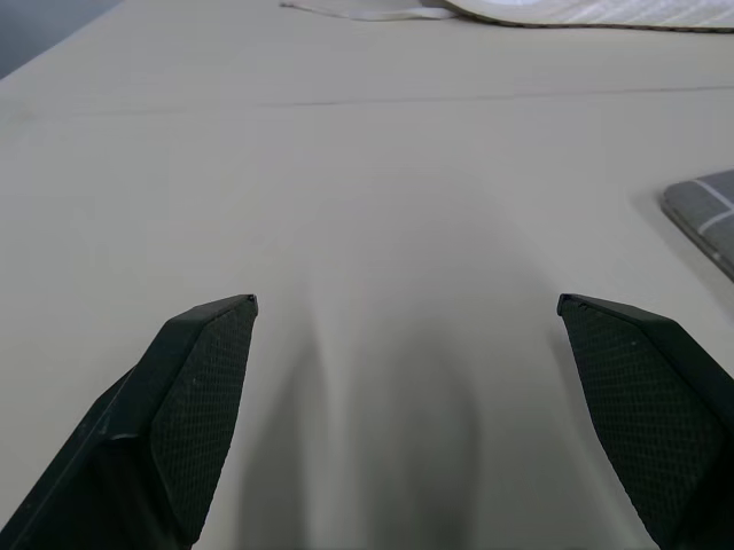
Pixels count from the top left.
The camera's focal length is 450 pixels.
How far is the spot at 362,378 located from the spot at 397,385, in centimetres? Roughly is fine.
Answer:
Around 1 centimetre, point to point.
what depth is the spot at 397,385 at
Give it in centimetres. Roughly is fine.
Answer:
The spot at 397,385 sits about 12 centimetres away.
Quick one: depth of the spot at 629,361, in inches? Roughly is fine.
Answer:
Roughly 3 inches from the viewpoint.
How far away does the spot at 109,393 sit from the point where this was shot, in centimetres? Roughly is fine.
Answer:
Roughly 7 centimetres from the viewpoint.
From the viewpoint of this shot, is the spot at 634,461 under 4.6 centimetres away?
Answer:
No
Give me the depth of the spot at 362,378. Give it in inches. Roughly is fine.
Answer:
5 inches or so.
